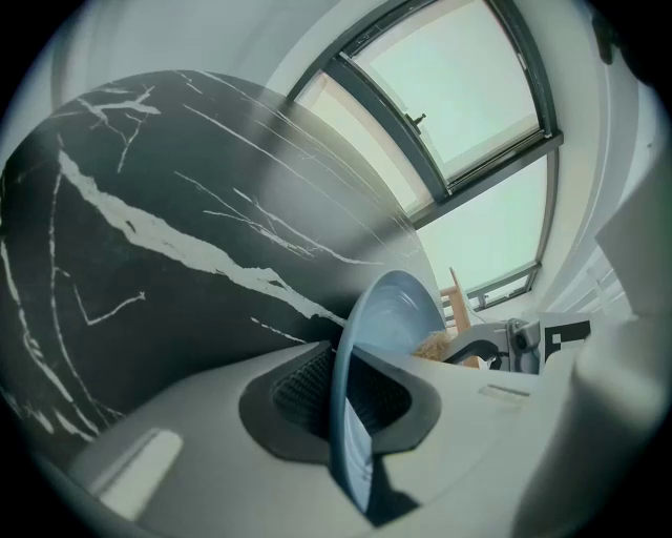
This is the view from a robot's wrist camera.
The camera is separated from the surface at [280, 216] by 129mm.
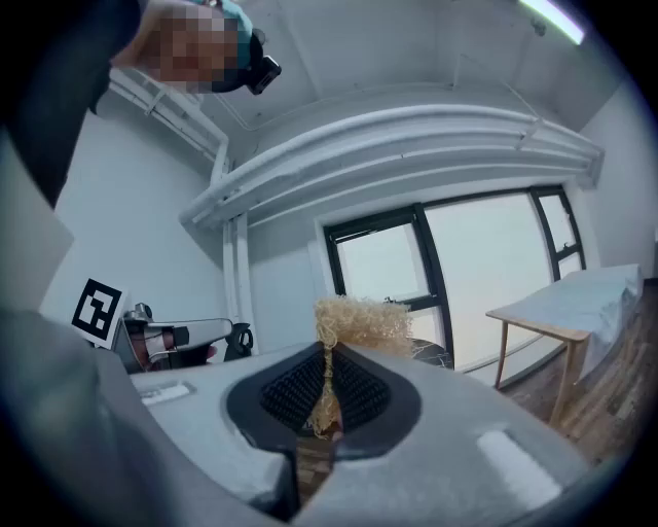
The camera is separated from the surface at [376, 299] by 1438mm.
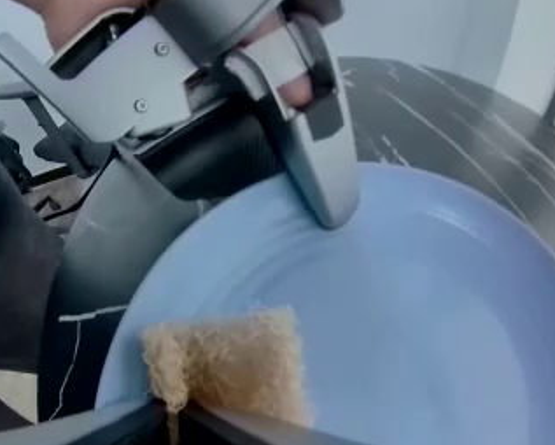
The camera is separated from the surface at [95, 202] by 185mm.
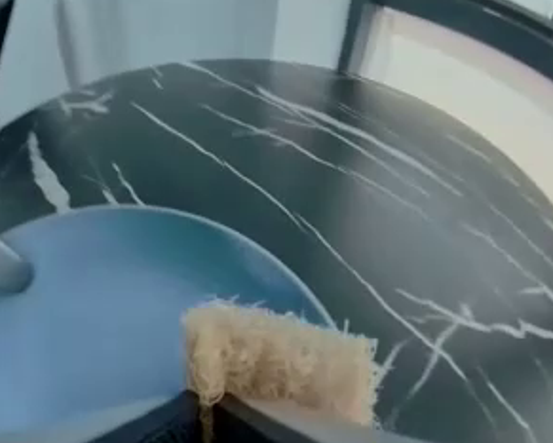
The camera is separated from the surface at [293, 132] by 330mm.
